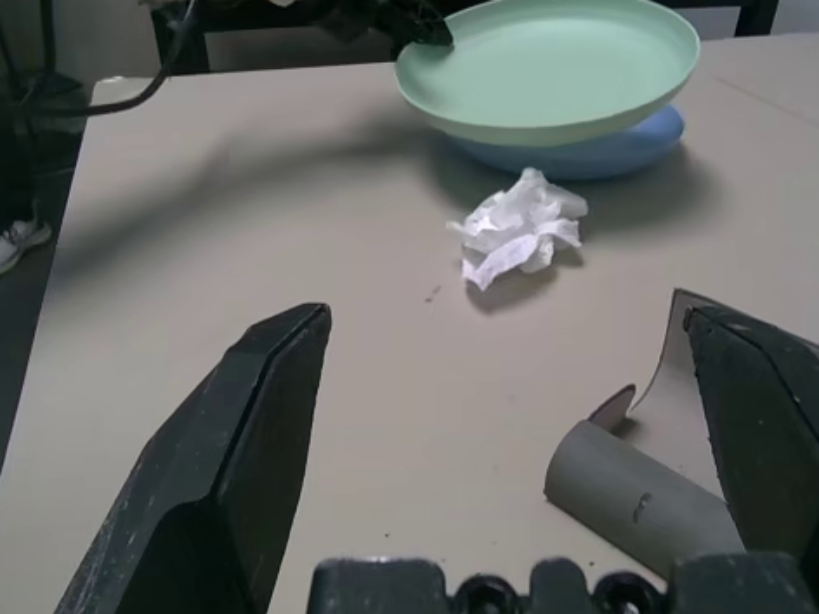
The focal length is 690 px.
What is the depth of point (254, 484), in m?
0.088
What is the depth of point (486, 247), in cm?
35.9
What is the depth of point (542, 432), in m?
0.267
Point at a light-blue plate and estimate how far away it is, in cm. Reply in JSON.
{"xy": [611, 150], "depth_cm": 44.3}
